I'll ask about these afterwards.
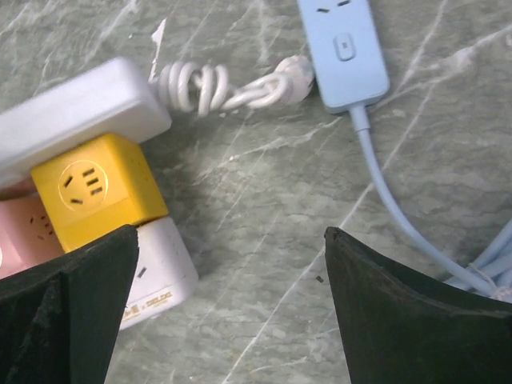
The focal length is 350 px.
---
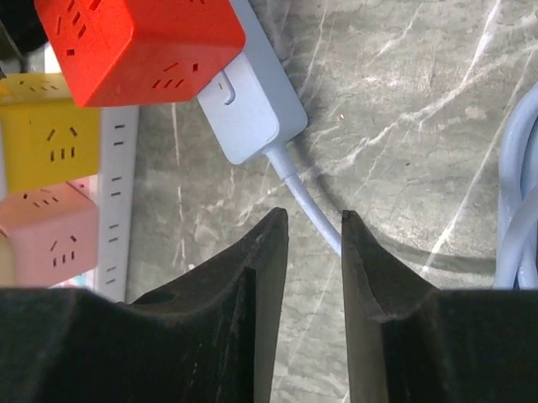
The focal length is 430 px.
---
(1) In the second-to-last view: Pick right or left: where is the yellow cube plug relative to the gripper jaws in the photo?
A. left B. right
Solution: A
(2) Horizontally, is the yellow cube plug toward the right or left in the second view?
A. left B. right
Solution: A
